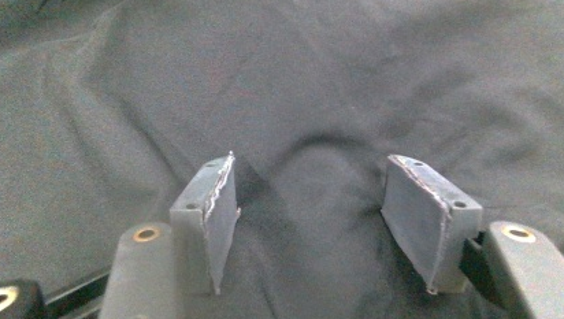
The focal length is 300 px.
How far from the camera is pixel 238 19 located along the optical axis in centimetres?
17.6

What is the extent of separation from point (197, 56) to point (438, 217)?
0.150 m

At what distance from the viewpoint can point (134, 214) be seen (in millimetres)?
132

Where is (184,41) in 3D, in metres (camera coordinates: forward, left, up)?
(0.175, 0.057, 0.069)

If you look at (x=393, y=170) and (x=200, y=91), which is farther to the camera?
(x=200, y=91)

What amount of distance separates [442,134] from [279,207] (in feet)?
0.271

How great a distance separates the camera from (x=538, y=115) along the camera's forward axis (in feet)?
0.468

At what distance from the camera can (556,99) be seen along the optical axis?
145 millimetres

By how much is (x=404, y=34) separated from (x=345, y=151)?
0.247 ft

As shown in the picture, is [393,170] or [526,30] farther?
[526,30]

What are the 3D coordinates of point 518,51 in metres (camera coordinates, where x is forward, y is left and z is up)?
(0.158, -0.127, 0.058)

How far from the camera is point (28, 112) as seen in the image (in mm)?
158

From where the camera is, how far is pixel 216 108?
0.163m

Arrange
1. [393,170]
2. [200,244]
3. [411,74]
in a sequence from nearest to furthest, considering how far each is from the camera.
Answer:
[200,244], [393,170], [411,74]

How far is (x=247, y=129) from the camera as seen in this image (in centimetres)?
15.5

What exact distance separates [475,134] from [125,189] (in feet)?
0.559

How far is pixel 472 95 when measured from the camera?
0.490 feet

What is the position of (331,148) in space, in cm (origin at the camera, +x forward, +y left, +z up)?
(15.0, -2.5, 0.5)

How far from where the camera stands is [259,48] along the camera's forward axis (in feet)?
0.563

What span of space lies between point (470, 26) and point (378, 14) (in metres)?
0.051

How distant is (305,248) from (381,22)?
5.10 inches

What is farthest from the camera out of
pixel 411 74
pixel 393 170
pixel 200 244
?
pixel 411 74
